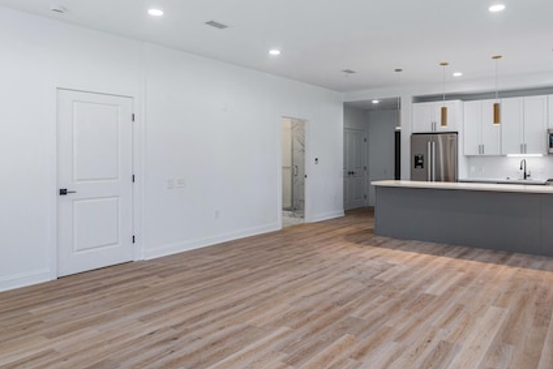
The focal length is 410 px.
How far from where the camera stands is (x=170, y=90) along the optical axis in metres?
5.88

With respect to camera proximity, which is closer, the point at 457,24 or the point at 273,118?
the point at 457,24

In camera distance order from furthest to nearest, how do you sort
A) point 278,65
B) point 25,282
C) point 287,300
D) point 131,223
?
point 278,65, point 131,223, point 25,282, point 287,300

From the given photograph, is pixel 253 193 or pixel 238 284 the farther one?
pixel 253 193

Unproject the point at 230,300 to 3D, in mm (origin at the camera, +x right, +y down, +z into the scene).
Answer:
(-413, 1074, 3934)

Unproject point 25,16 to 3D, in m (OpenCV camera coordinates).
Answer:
(-2.58, -1.75, 4.53)

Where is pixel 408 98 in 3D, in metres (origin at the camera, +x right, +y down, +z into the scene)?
(2.79, -1.81, 8.35)

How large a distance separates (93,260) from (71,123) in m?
1.63

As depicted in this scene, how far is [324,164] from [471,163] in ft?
9.89

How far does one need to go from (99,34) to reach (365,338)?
178 inches

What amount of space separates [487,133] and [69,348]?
24.0 ft

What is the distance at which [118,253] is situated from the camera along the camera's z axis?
5464mm

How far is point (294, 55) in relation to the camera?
6.02 metres

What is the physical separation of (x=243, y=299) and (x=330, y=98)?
5.93m

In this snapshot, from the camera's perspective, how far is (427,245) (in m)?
6.01

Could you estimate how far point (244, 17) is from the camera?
446cm

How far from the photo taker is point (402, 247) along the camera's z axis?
5972 millimetres

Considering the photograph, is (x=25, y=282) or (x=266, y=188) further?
(x=266, y=188)

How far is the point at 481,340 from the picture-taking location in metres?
2.87

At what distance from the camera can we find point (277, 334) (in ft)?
10.3

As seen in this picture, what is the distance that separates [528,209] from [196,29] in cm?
488

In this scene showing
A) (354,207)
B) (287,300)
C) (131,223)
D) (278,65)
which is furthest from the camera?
(354,207)

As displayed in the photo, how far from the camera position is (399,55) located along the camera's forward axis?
5839 mm
